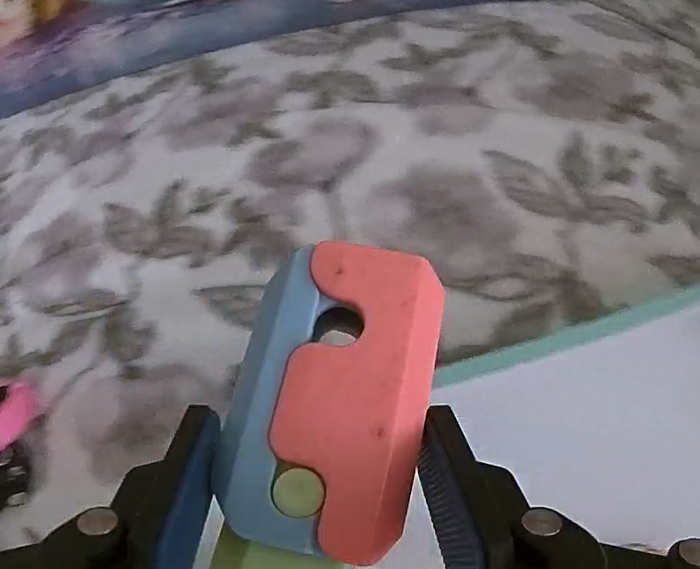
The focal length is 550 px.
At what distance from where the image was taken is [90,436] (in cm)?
22.6

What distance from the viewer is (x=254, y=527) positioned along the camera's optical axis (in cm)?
9.9

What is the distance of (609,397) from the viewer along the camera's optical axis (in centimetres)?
19.4

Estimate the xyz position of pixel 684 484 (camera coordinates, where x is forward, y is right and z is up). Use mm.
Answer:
(172, 131, -77)

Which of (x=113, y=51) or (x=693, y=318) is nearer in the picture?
(x=693, y=318)

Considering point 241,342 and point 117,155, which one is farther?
point 117,155

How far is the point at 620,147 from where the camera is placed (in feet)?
0.830

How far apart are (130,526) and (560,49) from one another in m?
0.332

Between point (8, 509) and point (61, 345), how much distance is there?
9.1 cm

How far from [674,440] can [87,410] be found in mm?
258

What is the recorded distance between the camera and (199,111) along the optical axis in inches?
12.59

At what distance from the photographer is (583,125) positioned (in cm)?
26.4

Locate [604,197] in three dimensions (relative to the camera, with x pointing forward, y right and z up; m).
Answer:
(0.241, 0.124, 0.041)

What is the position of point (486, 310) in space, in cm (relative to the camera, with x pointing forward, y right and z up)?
(22.5, 5.8, -1.1)

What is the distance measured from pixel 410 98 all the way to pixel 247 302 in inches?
5.80

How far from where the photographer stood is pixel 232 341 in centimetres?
23.8

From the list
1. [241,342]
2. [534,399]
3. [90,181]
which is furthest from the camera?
[90,181]

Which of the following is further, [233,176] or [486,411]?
[233,176]

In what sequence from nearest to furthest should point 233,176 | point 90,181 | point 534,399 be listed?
point 534,399, point 233,176, point 90,181

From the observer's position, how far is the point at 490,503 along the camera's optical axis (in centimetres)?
8.5

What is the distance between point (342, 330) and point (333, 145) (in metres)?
0.183

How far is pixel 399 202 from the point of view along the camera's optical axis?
25.9 cm

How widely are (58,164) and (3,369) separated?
14.9cm
